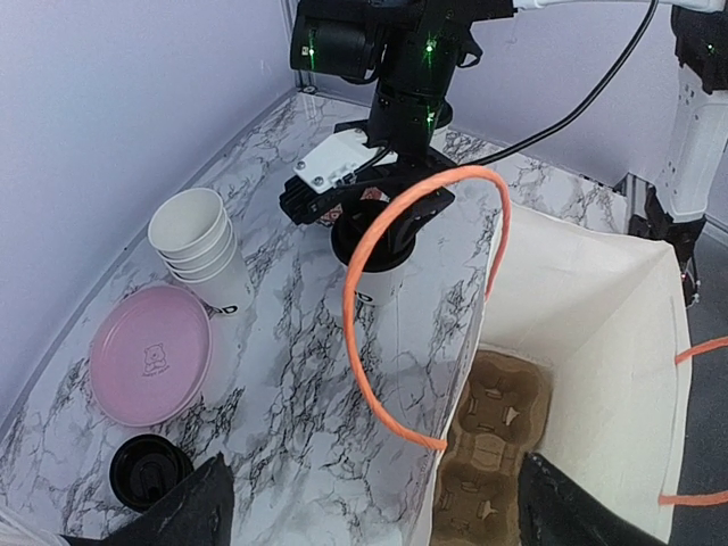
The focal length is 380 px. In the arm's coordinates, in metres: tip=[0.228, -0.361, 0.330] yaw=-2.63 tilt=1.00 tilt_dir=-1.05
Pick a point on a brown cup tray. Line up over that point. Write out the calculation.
Brown cup tray: pixel (489, 444)
Spot straight below the gripper: (384, 494)
Gap right in the picture ≈ 0.104 m
Gap up in the picture ≈ 0.042 m
Picture right, in the arm's axes = (cos(yaw), sin(yaw)) = (cos(-2.63), sin(-2.63)) = (-0.872, -0.490)
Picture up, in the arm's axes = (-sin(yaw), cos(yaw)) = (0.490, -0.872)
Move = gap right * picture right + gap up * picture up = 0.104 * (-0.872, -0.490) + 0.042 * (0.490, -0.872) = (-0.070, -0.088) m
Goal = tip + move = (0.228, -0.361) + (-0.070, -0.088) = (0.158, -0.449) m
Length of the move = sqrt((-0.070)^2 + (-0.088)^2) = 0.112 m
Lined up already (within 0.02 m)? 0.112 >= 0.02, so no
